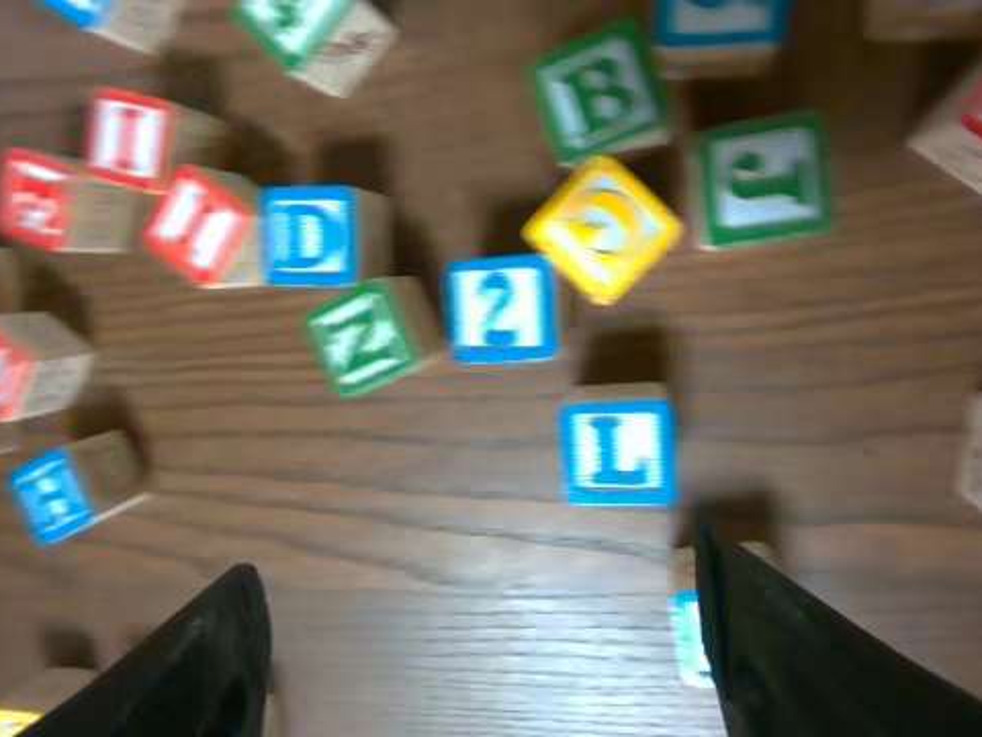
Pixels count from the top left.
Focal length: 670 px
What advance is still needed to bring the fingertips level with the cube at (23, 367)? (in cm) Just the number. 14.6
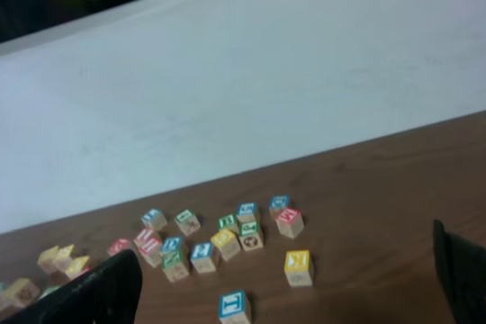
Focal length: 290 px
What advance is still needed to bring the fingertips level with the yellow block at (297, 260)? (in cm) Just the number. 21.1
